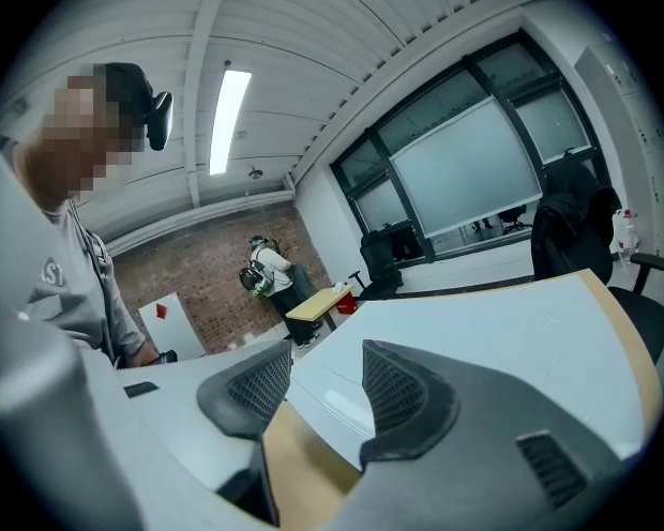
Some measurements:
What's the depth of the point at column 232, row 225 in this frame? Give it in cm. around 268.2 cm
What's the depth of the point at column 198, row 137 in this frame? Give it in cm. around 121.0 cm
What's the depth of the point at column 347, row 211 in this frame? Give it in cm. around 281.2 cm
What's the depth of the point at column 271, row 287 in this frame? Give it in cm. around 218.0 cm
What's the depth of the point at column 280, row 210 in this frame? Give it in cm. around 333.7 cm
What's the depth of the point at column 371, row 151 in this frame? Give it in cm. around 232.8 cm
